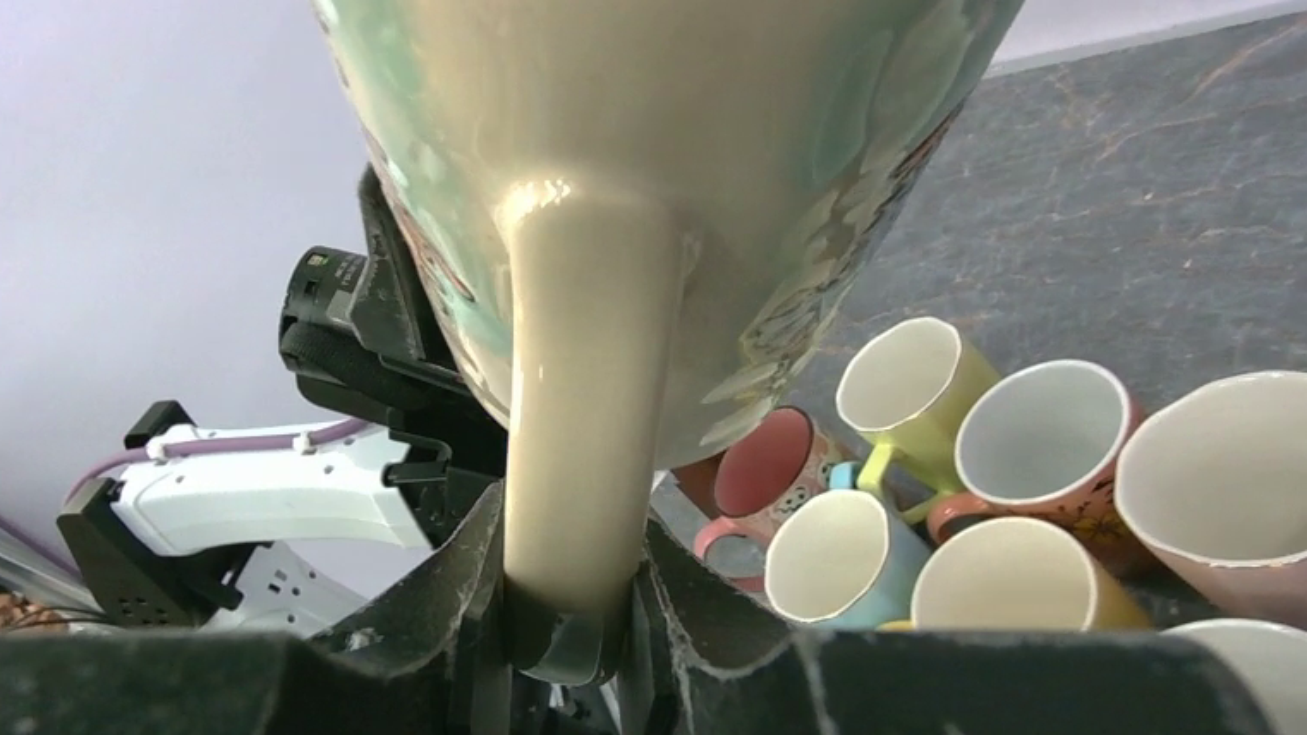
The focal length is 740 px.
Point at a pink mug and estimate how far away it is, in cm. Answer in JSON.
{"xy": [778, 462], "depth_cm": 47.4}
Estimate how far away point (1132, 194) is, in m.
0.520
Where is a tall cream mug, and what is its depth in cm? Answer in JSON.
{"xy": [1213, 459], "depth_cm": 29.3}
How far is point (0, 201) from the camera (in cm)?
66.8
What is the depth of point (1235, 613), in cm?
28.3
